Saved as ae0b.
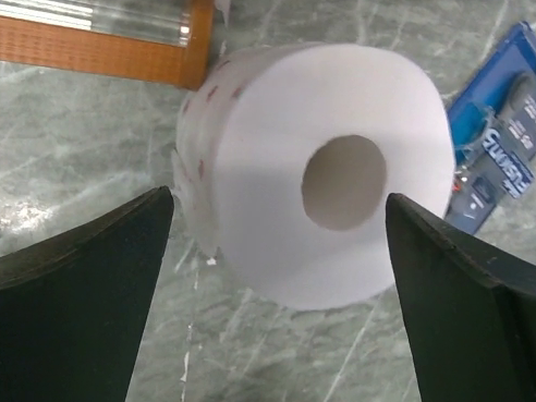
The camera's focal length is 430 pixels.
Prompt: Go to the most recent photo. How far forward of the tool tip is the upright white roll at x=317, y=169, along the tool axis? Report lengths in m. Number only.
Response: 0.023

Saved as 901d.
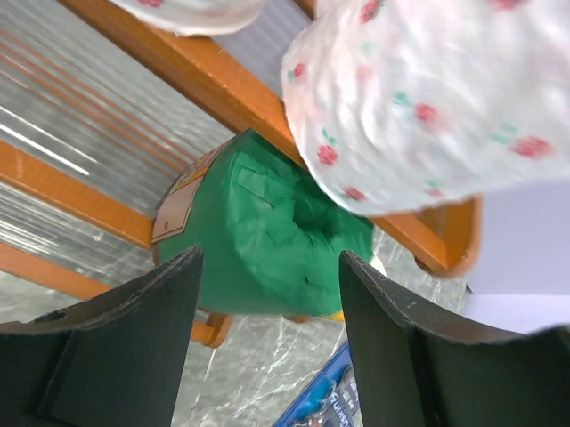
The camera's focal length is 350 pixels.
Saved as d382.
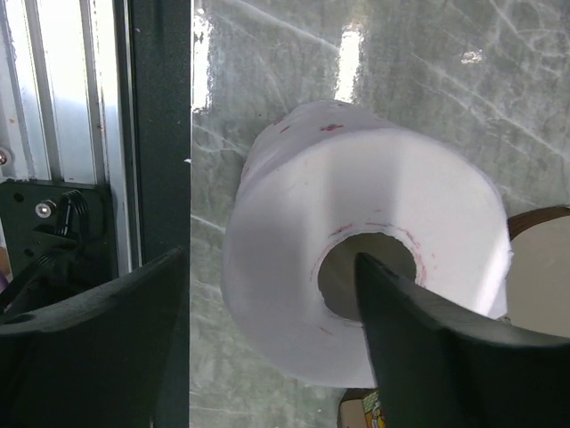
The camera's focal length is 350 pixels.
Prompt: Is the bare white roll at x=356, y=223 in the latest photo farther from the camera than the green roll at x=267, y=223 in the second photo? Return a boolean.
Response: False

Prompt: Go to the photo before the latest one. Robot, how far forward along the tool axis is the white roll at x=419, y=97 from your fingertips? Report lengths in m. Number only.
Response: 0.021

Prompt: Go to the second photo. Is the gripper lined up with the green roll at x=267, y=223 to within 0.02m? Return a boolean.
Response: True

